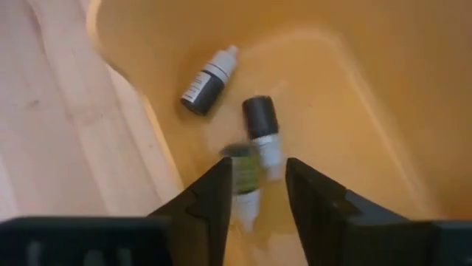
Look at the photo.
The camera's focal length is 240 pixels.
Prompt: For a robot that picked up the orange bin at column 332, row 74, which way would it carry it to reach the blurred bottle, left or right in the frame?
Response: left

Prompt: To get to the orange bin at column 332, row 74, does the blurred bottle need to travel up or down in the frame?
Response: up

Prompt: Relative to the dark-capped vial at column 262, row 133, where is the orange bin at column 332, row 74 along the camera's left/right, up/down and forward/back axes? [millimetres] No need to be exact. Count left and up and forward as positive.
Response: (-49, 39, 18)

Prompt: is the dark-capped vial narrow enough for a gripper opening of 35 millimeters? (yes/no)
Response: yes

